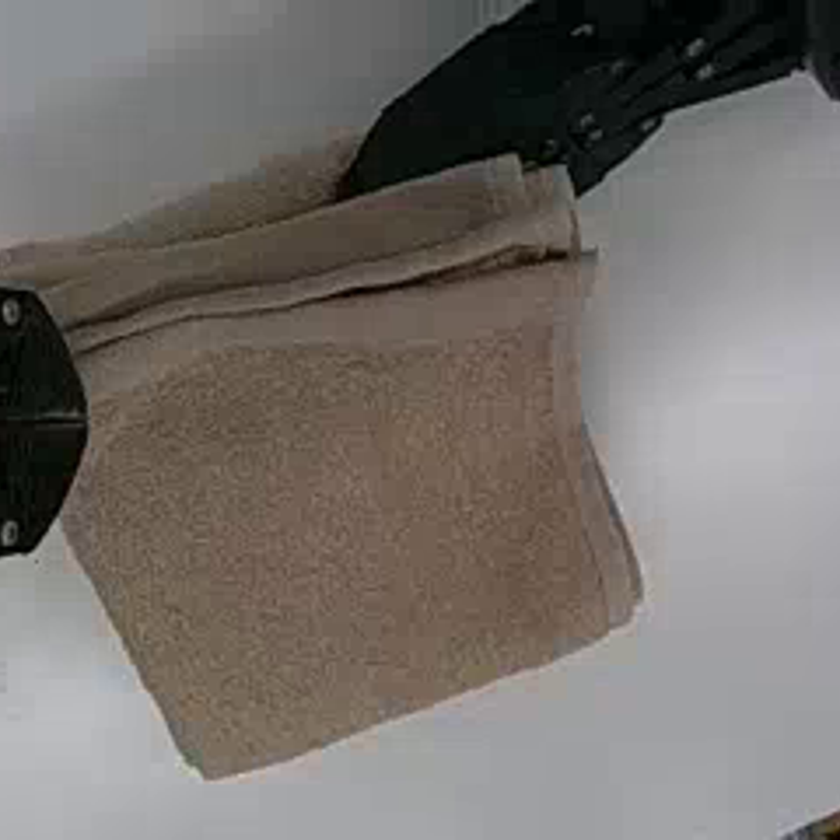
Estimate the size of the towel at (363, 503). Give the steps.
True size ≈ 19.4 cm
Opposite edges: (259, 169), (425, 703)
Size in the image = √((425 − 259)² + (703 − 169)²) = 559 px
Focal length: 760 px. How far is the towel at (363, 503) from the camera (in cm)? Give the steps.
Distance from the camera = focal length × true size / size in the image = 760 × 19.4 / 559 = 26.4 cm
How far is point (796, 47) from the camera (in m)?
0.187
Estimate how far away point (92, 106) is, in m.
0.216
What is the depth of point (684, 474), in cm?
31.9
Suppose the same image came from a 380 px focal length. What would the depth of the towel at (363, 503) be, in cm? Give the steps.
Distance from the camera = focal length × true size / size in the image = 380 × 19.4 / 559 = 13.2 cm
